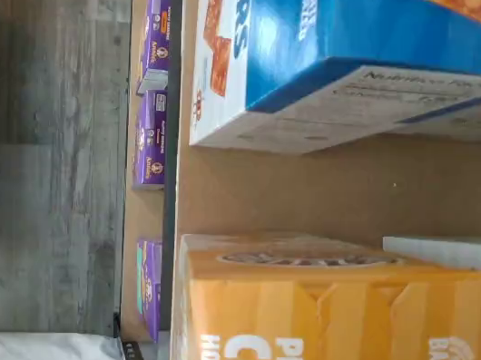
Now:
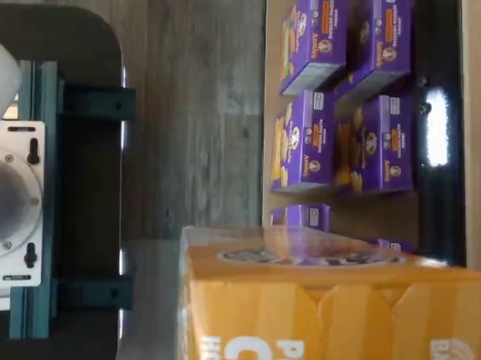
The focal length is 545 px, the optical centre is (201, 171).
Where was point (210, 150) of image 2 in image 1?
[80, 56]
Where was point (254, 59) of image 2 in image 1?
out of view
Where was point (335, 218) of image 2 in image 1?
hidden
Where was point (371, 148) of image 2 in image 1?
hidden
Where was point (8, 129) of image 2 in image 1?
out of view
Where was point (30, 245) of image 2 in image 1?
out of view
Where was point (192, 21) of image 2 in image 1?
out of view
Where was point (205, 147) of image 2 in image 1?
[75, 52]
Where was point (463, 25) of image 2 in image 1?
out of view
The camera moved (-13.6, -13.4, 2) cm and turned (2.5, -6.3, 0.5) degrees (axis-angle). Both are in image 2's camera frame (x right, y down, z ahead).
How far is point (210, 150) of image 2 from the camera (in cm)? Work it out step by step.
In image 1: (80, 56)
Lens distortion: small
With the camera's turn undone = (80, 56) rotated by (-2.5, 6.3, -0.5) degrees = (141, 83)
Parallax in x = 141 − 210 = -69 px
Pixels from centre = 141 − 201 = -60 px
Depth = (focal length × move right − pixels from centre × move ahead) / parallax = (545 × (-13.6) − (-60) × 2) / (-69) = (-7412 − (-120)) / (-69) = -7292 / (-69) = 105.7 cm
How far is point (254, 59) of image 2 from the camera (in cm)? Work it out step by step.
In image 1: out of view, so can't triangulate
Depth by eye ≈ 109.7 cm
